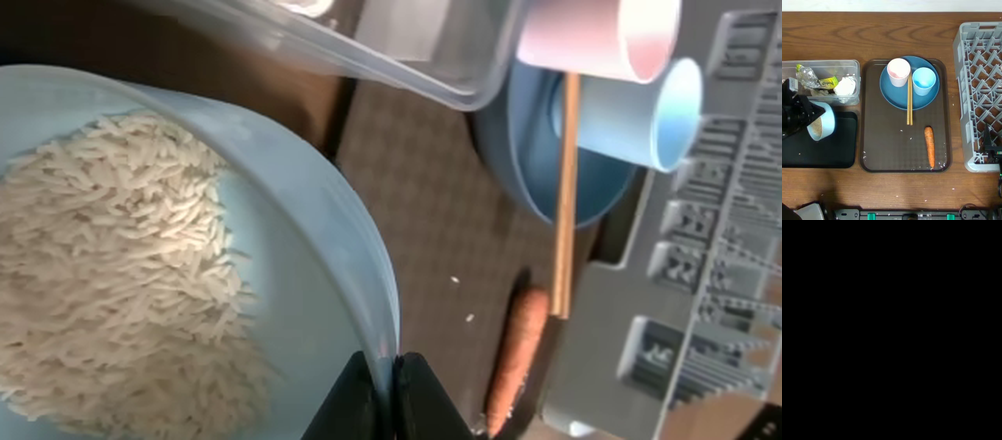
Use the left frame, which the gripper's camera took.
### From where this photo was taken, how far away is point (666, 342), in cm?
About 45.3cm from the camera.

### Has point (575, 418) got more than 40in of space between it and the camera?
No.

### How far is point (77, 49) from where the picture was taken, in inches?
Approximately 7.1in.

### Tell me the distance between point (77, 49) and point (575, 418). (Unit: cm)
I'd say 49.6cm.

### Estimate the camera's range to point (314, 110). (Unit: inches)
Somewhere near 10.0in.

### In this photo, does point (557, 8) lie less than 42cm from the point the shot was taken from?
Yes.

